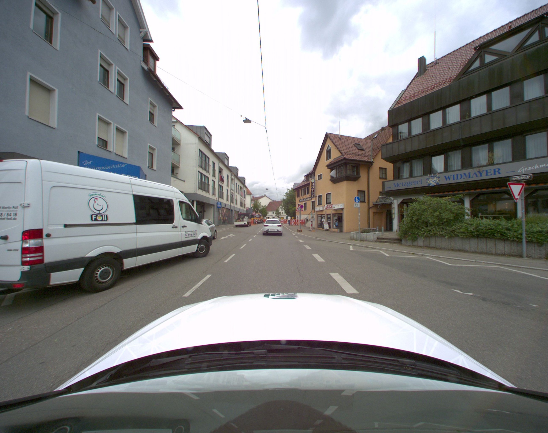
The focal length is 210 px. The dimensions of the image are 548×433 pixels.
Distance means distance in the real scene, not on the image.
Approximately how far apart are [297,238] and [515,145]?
13.2 m

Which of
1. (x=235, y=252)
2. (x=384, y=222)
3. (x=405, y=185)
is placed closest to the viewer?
(x=235, y=252)

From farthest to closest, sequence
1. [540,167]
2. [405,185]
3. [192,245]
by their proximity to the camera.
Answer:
[405,185], [540,167], [192,245]

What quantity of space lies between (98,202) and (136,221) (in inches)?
37.3

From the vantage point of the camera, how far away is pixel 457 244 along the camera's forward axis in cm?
959

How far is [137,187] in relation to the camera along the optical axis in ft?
17.6

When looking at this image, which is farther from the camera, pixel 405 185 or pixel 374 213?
pixel 374 213

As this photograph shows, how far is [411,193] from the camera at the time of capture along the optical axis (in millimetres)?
14369

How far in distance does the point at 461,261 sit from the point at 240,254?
8321mm

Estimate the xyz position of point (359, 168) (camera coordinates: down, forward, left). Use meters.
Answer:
(-4.92, 22.06, -8.80)

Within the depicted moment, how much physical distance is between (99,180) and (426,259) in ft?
34.6

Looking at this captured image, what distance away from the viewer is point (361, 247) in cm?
1139

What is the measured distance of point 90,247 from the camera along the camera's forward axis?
13.5ft

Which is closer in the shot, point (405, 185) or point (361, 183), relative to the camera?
point (405, 185)

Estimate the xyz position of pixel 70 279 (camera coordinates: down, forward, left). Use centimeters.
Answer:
(118, 382, 385)

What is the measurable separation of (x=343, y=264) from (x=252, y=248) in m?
4.87

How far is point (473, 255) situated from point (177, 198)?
1153cm

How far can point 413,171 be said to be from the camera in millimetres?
14890

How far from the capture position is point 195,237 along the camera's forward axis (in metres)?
7.44

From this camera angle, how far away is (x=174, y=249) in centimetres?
641

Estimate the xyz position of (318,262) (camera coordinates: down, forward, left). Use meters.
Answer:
(1.56, 6.83, -1.36)

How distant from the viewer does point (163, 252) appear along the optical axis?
5945 millimetres

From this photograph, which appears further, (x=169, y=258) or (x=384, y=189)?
(x=384, y=189)
